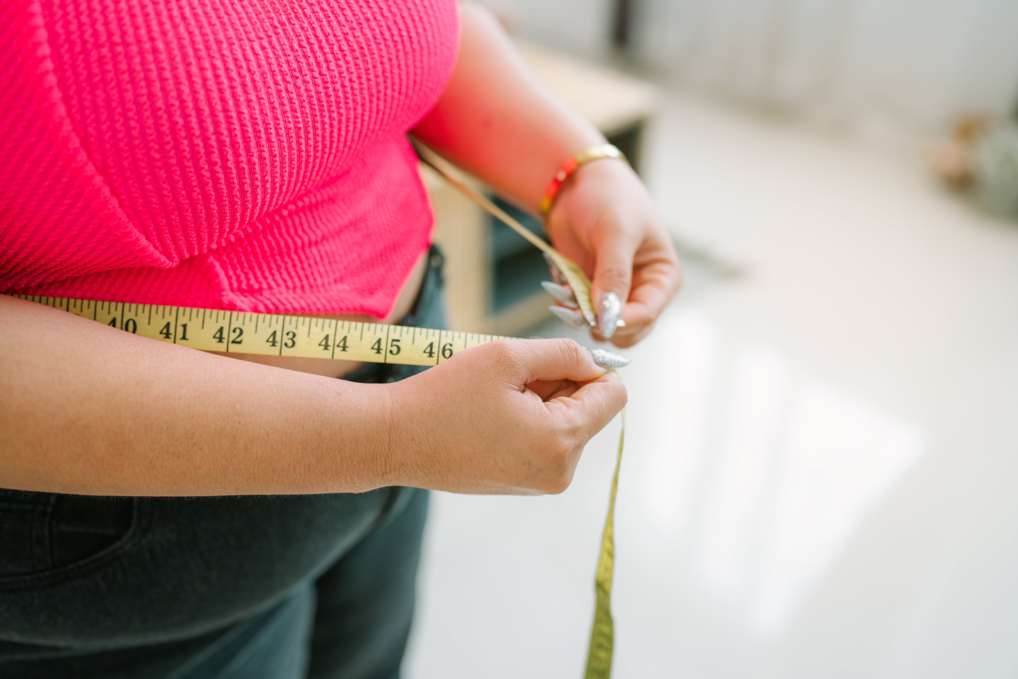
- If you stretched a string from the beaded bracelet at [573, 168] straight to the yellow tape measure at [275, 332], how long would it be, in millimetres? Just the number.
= 213
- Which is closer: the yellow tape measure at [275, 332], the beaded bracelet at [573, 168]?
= yellow tape measure
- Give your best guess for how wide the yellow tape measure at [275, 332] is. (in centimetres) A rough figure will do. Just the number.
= 2
